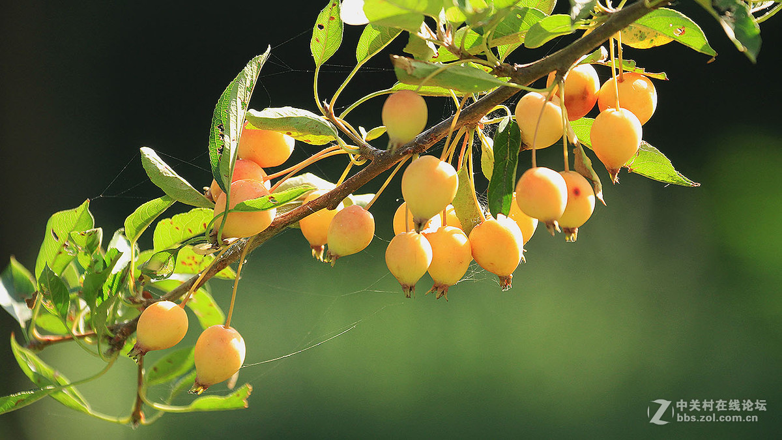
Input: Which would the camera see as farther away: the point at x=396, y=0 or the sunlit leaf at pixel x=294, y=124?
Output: Probably the sunlit leaf at pixel x=294, y=124.
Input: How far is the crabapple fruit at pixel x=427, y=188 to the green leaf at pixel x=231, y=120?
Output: Best guess: 2.4 inches.
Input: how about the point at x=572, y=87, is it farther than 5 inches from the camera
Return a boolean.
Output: True
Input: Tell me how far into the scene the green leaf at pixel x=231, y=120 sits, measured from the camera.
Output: I'd estimate 10.3 inches.
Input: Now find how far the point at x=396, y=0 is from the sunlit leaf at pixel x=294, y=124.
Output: The distance is about 2.2 inches.
